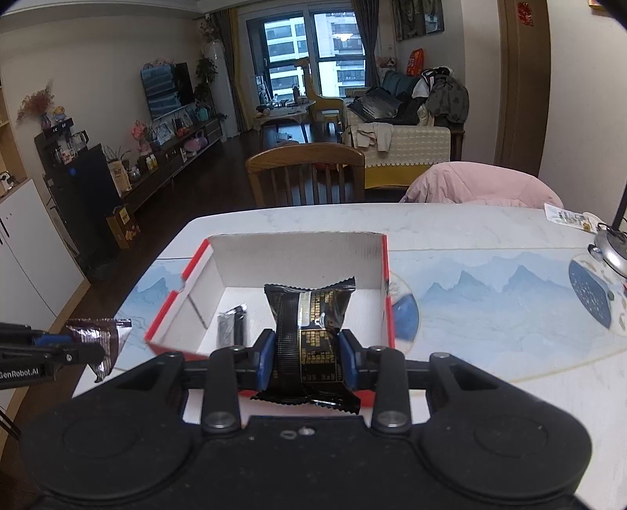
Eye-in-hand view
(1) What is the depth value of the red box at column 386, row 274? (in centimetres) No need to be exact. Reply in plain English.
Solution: The range from the camera to the red box at column 386, row 274 is 34 centimetres.
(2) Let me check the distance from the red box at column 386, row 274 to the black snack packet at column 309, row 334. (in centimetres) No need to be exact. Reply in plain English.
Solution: The real-world distance between the red box at column 386, row 274 and the black snack packet at column 309, row 334 is approximately 22 centimetres.
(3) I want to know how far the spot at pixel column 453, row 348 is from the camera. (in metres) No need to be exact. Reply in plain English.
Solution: The distance from the camera to the spot at pixel column 453, row 348 is 0.36 metres.
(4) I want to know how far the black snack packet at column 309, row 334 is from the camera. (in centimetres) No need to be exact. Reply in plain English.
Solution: The depth of the black snack packet at column 309, row 334 is 13 centimetres.
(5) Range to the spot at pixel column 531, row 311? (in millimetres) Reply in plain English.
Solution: Relative to the camera, the spot at pixel column 531, row 311 sits at a depth of 374 millimetres.
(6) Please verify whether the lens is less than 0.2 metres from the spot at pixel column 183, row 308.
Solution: no
